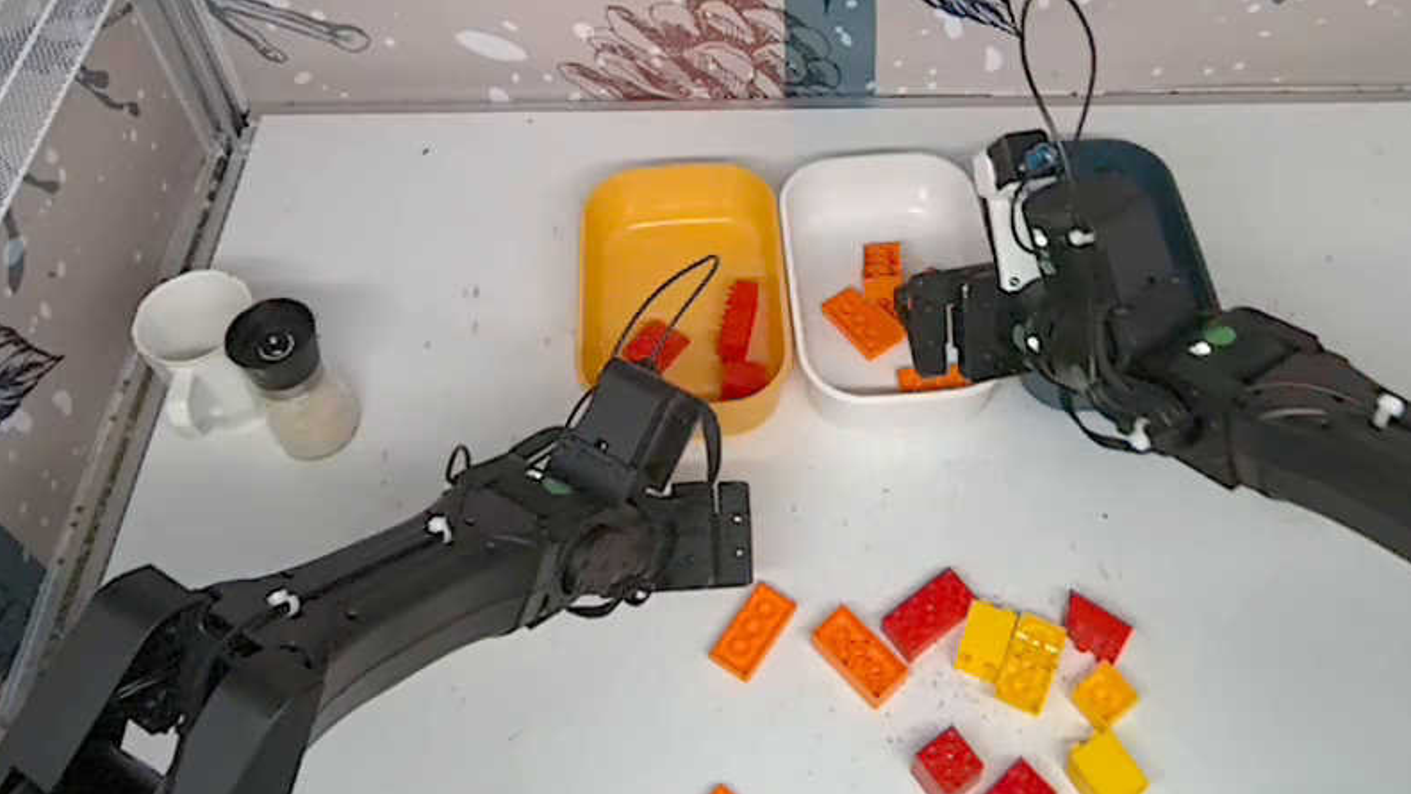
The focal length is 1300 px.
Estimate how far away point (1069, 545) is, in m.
0.947
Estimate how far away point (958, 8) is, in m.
1.208
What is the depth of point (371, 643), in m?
0.514
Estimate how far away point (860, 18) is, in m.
1.207
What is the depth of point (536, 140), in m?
1.225
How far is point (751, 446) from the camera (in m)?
1.000
